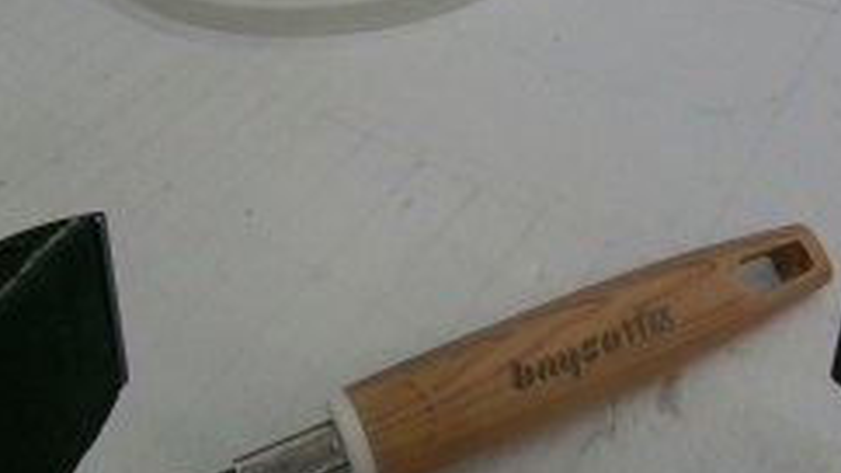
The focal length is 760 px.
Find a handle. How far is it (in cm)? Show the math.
Pixel: (550, 359)
Edge pixels: (562, 300), (601, 396)
Span in the image = sqrt((601 - 562)^2 + (396 - 300)^2) = 104 px
Physical span ≈ 2.1 cm
Depth = focal length * physical span / span in the image = 760 * 2.1 / 104 = 15.3 cm
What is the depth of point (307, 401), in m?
0.168
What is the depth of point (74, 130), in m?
0.239
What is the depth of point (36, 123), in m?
0.242
